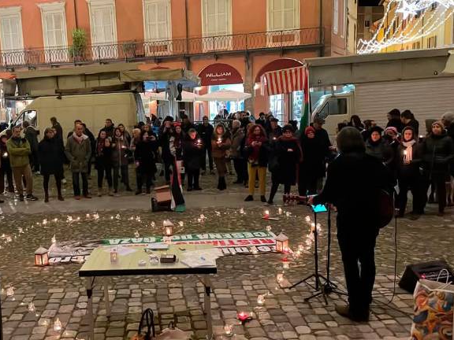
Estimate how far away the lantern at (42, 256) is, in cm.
628.1
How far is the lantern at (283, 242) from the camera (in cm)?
644.5
